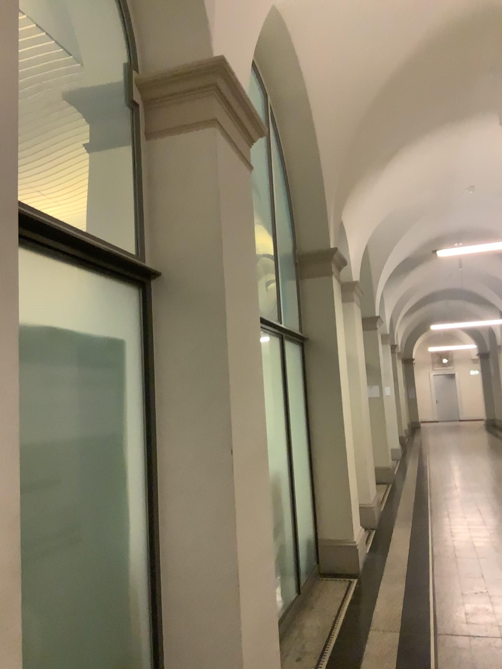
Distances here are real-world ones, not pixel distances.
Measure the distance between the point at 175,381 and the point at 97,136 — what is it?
1010 millimetres

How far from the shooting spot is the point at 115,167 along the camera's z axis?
7.64ft

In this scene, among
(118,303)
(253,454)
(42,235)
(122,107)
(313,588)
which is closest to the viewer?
(42,235)

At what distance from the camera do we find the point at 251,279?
8.12 ft

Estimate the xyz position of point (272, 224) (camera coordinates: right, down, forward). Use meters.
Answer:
(0.18, -0.86, 4.67)

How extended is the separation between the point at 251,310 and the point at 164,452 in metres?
0.72

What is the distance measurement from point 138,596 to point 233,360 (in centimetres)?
98

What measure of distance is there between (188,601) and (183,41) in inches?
92.3

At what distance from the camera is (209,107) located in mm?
2455

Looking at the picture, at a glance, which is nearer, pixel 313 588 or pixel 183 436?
pixel 183 436

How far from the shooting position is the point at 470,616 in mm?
3914

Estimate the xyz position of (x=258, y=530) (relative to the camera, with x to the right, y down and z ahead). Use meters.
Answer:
(0.04, 0.90, 2.49)

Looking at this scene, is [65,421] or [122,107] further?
[122,107]

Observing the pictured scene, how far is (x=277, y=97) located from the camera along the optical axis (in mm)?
4953

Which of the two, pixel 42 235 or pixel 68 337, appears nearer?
pixel 42 235

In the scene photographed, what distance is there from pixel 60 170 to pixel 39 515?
1.11m

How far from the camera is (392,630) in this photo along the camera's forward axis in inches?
149

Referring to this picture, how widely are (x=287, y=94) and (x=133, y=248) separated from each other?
316 centimetres

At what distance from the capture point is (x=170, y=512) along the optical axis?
7.46 ft

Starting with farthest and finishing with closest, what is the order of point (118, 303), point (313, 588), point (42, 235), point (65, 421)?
point (313, 588) > point (118, 303) > point (65, 421) > point (42, 235)

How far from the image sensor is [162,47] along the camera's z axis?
96.6 inches

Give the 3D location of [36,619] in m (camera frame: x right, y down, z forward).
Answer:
(-0.60, 0.82, 1.57)

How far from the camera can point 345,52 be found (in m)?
4.72
